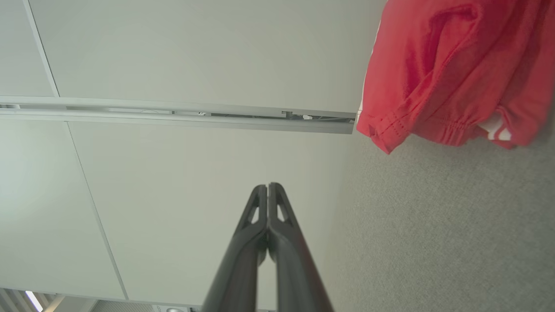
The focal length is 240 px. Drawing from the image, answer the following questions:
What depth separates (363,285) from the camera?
0.36 metres

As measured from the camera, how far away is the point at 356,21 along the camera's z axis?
602 millimetres

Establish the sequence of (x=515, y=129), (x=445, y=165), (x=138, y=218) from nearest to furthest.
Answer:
(x=515, y=129)
(x=445, y=165)
(x=138, y=218)

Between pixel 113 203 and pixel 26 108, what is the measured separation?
39.1 centimetres

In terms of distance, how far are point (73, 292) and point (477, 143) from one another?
4.964 feet

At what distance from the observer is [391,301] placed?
282 millimetres

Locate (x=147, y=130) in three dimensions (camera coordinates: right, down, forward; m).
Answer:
(-0.396, -0.077, 0.718)

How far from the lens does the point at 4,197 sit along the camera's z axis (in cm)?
80.3

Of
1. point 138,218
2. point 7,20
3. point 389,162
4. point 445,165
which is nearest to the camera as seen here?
point 445,165

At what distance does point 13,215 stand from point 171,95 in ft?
2.77

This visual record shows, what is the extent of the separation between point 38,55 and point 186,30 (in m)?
0.43

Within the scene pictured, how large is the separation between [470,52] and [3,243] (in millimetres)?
1536

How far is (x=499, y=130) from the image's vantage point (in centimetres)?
16.3

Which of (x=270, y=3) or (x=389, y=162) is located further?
(x=270, y=3)

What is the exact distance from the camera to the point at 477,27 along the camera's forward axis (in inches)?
5.62

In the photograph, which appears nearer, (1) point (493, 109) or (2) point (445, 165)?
(1) point (493, 109)

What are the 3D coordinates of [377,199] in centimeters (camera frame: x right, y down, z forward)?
(13.7, 6.1, 34.1)

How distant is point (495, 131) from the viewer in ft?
0.54

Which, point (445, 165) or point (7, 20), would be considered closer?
point (445, 165)

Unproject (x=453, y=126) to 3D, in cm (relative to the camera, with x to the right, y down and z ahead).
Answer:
(12.0, -2.0, 17.2)

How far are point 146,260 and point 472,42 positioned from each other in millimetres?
1135

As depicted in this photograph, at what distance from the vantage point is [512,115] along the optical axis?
0.15 meters

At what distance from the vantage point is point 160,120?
27.76 inches
